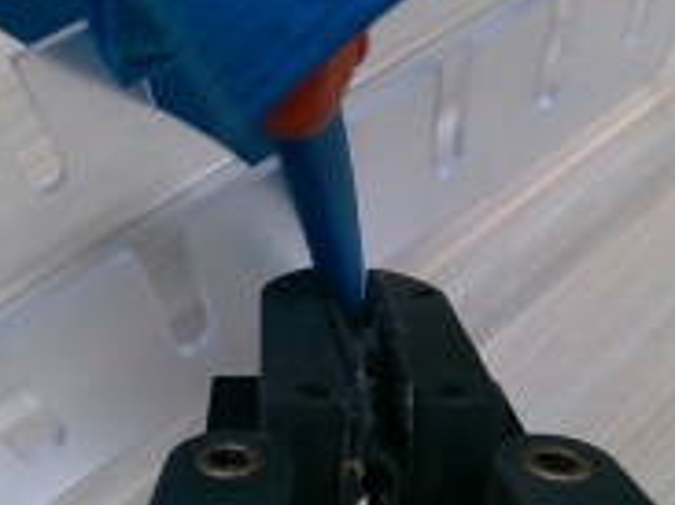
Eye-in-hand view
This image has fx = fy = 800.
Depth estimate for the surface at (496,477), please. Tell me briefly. Looks like 72 mm.
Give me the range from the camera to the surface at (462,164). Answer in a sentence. Its depth is about 213 mm.
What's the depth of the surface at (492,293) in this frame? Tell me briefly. Estimated at 217 mm.
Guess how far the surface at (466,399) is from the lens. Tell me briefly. Around 80 mm.
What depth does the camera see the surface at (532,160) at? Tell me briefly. Looks like 245 mm.
